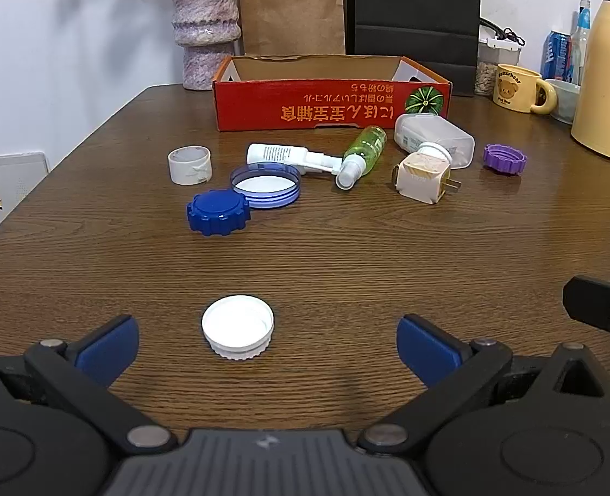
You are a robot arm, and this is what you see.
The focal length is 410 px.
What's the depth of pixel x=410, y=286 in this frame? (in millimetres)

279 millimetres.

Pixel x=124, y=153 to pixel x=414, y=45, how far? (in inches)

22.0 inches.

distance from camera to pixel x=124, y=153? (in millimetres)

473 millimetres.

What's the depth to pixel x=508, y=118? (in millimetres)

629 millimetres.

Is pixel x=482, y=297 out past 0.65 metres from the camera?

No.

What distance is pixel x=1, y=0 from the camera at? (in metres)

0.644 metres.

